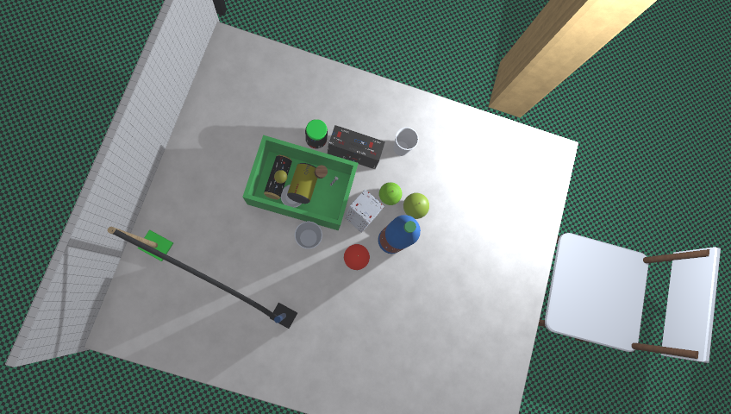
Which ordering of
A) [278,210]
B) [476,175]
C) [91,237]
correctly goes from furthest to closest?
[476,175] → [278,210] → [91,237]

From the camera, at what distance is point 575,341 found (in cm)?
257.7

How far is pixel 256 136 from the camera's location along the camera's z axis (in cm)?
161.8

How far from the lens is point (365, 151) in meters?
1.542

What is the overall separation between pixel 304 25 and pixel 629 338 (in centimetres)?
223.0

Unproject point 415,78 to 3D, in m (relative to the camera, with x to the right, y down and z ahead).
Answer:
(0.275, -0.714, 2.746)

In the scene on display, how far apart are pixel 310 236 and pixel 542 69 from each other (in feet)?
4.591

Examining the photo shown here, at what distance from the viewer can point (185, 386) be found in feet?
7.644

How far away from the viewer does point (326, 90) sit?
5.492ft

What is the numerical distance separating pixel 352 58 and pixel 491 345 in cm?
176.7

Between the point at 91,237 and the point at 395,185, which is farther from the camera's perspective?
the point at 395,185

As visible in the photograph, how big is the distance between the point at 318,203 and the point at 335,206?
0.184ft

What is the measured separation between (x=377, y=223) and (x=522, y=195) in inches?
20.00

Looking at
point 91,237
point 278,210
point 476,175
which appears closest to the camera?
point 91,237

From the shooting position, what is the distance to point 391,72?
2.736m

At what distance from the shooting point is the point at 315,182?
1550 millimetres

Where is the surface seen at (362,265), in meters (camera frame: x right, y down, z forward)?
(-0.009, 0.178, 1.518)

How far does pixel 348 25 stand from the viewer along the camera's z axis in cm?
275.9

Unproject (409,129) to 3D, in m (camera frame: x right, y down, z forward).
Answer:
(0.139, -0.246, 1.579)

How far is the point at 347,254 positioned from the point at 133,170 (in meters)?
0.661

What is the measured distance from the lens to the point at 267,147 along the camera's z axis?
1.567m

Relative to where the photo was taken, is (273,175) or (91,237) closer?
(91,237)

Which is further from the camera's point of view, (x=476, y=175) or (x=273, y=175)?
(x=476, y=175)
